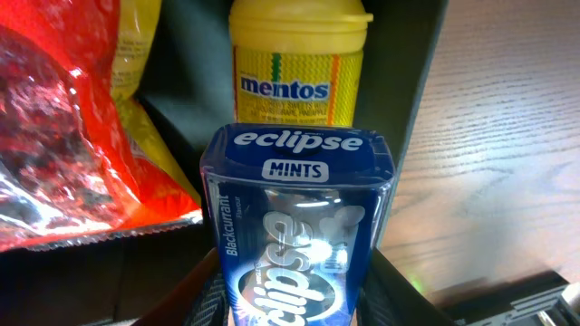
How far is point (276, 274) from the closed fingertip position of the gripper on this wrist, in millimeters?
23

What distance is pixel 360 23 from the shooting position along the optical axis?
0.10m

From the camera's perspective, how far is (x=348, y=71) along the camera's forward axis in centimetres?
11.0

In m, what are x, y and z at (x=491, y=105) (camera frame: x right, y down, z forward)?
(0.155, -0.042, 0.220)

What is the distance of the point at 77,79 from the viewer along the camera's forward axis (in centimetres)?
6.8

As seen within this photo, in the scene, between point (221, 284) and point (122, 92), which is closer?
point (221, 284)

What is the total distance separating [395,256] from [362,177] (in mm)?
262

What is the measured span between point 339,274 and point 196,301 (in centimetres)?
3.3

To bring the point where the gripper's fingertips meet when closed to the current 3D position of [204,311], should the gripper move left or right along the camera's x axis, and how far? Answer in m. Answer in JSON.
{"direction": "left", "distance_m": 0.019}

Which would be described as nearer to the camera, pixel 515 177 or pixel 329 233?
pixel 329 233

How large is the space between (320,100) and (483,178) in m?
0.23

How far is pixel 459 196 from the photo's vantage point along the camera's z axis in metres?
0.27

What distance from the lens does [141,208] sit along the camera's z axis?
96 millimetres

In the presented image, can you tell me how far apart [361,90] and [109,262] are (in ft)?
0.46

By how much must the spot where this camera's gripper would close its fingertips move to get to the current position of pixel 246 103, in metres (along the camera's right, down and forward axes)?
(-0.016, -0.058, 0.025)

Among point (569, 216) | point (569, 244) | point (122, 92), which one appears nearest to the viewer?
point (122, 92)

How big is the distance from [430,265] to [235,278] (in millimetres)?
303

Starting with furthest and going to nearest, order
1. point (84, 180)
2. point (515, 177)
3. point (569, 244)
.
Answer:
point (569, 244)
point (515, 177)
point (84, 180)

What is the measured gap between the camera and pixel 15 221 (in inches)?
3.55

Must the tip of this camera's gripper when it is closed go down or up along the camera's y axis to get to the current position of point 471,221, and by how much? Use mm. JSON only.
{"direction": "down", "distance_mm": 25}

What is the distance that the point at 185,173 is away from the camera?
0.589 ft

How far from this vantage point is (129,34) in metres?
0.10

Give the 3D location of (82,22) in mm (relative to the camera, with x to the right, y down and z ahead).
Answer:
(-46, -31, 65)

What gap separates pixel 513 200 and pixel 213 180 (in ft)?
1.11

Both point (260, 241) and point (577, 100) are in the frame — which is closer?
point (260, 241)

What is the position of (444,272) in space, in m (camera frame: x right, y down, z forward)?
(0.178, 0.126, 0.331)

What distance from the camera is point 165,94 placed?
0.15 meters
